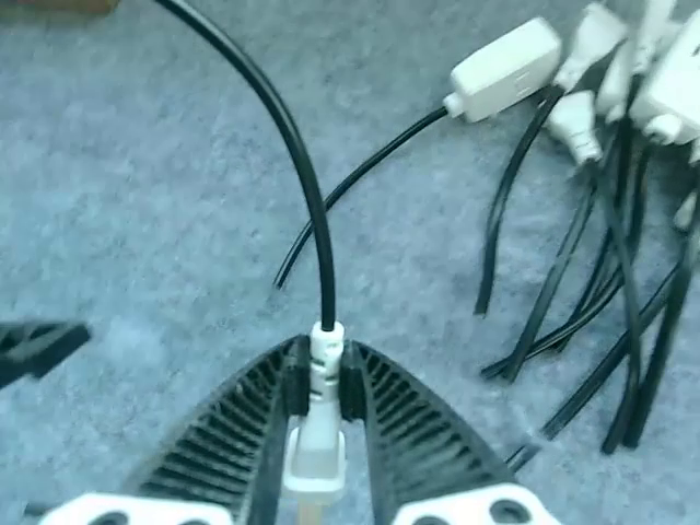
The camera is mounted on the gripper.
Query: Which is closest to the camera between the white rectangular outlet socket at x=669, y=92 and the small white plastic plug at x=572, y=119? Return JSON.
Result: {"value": "white rectangular outlet socket"}
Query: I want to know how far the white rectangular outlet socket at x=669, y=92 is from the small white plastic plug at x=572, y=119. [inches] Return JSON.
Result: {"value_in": 1.6}
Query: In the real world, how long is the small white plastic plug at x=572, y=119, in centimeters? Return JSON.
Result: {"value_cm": 3.4}
